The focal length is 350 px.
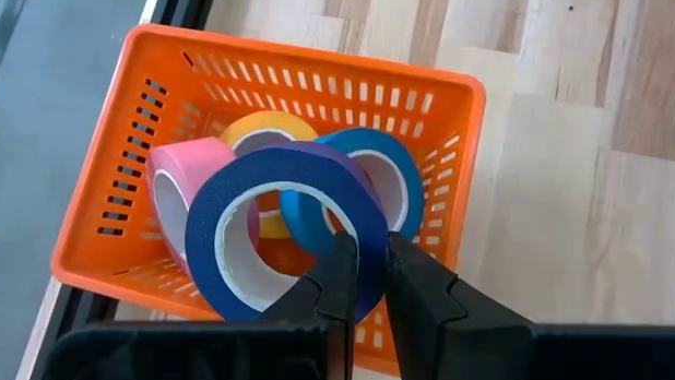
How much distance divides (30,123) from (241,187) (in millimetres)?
1406

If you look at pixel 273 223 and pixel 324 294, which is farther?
pixel 273 223

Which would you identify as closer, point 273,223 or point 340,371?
point 340,371

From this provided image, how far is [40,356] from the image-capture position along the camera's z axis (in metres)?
0.17

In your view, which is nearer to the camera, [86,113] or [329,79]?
[329,79]

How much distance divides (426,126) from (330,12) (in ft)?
0.33

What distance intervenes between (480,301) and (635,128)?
0.18 metres

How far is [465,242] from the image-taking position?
179mm

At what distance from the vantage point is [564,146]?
0.600 feet

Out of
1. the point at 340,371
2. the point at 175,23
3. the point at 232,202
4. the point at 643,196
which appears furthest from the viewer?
the point at 175,23

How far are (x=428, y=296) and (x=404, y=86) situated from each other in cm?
9.9

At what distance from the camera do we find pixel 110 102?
0.15 meters

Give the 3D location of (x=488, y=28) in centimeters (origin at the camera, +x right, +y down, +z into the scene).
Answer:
(8.5, -9.1, 19.9)

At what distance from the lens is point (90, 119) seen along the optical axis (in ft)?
3.61

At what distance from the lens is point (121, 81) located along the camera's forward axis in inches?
6.06

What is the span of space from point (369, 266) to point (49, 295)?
0.597 feet

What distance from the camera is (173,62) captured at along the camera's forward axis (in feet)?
0.53

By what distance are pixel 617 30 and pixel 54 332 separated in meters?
0.34

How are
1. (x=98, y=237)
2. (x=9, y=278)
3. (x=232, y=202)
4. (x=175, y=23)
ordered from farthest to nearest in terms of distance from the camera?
1. (x=9, y=278)
2. (x=175, y=23)
3. (x=98, y=237)
4. (x=232, y=202)

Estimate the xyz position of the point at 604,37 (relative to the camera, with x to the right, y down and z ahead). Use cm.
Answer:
(14.6, -8.3, 19.1)

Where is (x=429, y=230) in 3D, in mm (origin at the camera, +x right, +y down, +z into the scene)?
(39, 18, 150)

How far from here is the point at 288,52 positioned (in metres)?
0.14

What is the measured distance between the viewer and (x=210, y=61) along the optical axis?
160 mm
